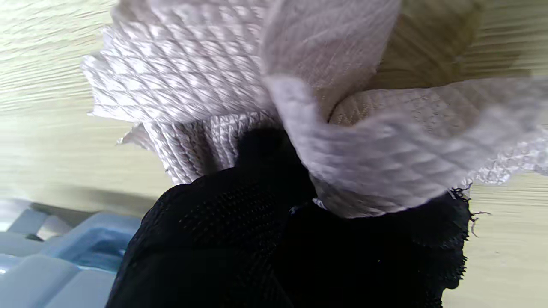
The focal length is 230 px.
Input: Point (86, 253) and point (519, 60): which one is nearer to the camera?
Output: The nearer one is point (519, 60).
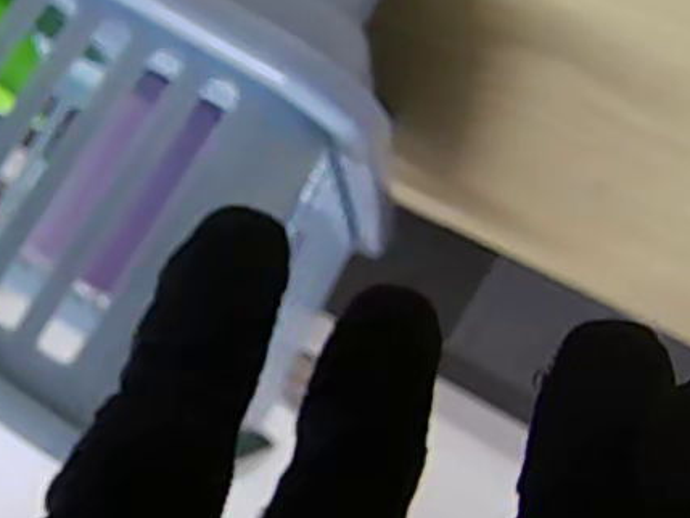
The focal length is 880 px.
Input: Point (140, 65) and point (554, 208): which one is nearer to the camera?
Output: The nearer one is point (140, 65).
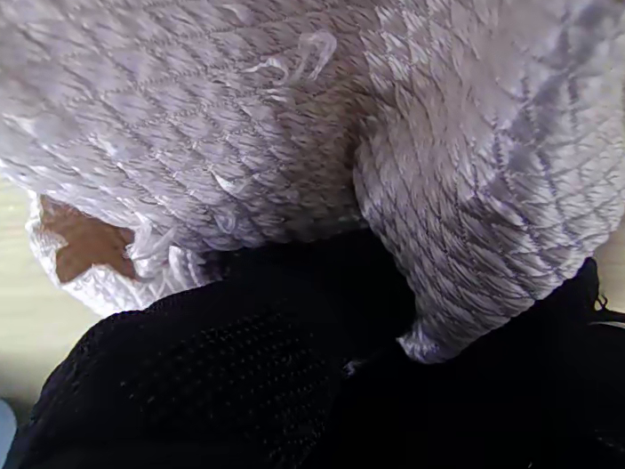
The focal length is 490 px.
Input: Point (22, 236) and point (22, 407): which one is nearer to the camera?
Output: The nearer one is point (22, 236).
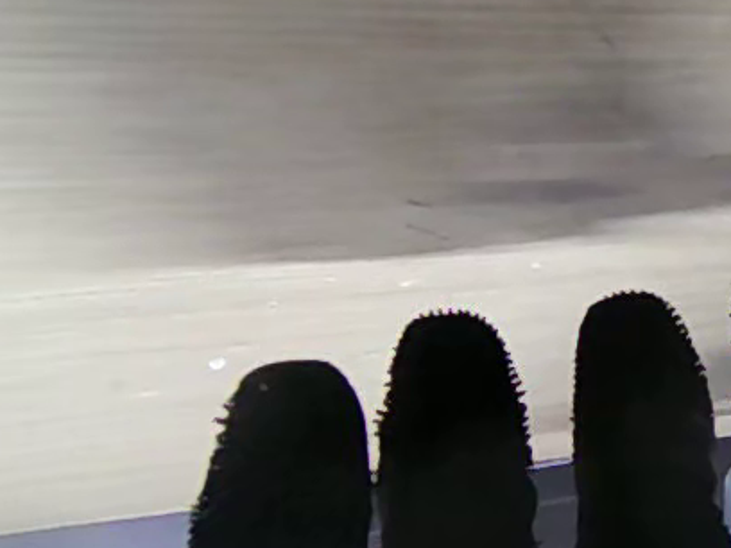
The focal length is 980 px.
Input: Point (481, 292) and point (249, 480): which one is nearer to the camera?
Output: The nearer one is point (249, 480).
